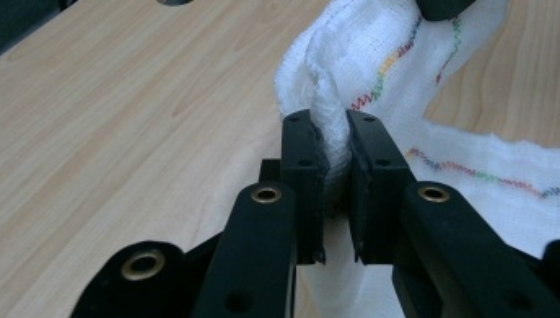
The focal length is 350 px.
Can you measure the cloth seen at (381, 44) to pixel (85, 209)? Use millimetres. around 199 millimetres
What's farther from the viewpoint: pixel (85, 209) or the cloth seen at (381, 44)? pixel (85, 209)
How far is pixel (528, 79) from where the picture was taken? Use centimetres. around 23.8 centimetres
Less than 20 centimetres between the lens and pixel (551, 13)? no
